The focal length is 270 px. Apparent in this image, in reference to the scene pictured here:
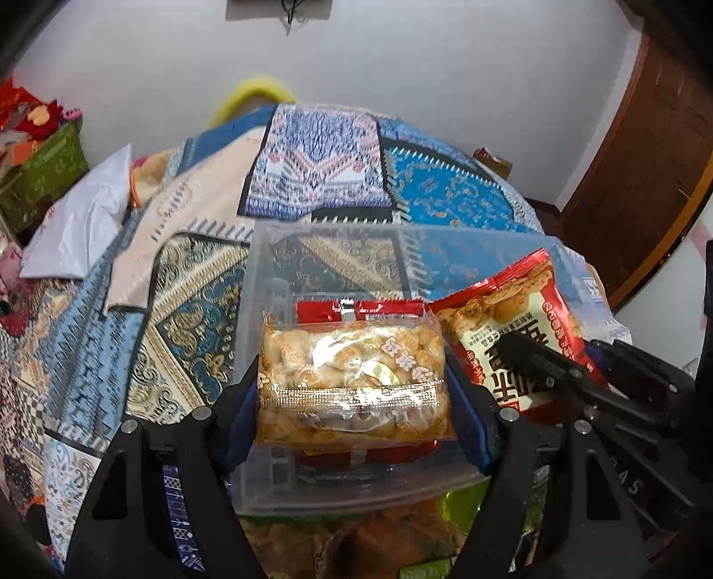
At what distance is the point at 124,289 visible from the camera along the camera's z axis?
19.0 centimetres

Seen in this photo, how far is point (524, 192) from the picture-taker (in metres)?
1.59

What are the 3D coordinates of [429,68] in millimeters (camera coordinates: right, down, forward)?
(326, -979, 900)

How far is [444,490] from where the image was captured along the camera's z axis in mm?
91

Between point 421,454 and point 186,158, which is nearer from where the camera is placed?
point 421,454

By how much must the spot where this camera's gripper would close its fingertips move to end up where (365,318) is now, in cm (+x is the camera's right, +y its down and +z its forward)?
(0.6, -1.4, 5.5)

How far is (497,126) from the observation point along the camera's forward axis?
116.3 cm

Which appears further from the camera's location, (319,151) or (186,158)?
(186,158)

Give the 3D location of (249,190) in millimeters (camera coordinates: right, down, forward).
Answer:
(-115, -104, 265)

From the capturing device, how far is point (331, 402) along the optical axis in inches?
3.52

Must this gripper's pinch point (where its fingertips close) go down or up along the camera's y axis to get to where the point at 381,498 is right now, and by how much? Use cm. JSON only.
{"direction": "down", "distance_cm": 5.2}

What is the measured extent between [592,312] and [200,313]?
0.46 metres

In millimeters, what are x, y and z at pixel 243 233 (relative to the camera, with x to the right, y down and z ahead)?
(-113, -54, 254)

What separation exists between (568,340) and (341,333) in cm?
11.0

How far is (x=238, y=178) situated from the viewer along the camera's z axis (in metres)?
0.27

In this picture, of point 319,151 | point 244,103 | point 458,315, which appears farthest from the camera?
point 244,103

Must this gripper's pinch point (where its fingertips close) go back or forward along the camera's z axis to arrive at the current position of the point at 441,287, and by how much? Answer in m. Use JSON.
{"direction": "forward", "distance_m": 0.110}

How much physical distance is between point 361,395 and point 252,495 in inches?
2.60

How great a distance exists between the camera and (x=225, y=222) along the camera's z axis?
0.811ft

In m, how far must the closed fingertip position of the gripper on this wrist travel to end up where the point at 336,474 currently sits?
0.08

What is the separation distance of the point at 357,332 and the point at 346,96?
1230 millimetres

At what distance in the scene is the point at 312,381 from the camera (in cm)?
9.3

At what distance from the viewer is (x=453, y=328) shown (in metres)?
0.14

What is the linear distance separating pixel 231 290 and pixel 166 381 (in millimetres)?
101

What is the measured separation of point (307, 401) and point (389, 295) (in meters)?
0.15

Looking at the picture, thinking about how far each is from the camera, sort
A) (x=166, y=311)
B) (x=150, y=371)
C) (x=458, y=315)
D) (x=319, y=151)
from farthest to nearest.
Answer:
(x=319, y=151)
(x=166, y=311)
(x=150, y=371)
(x=458, y=315)
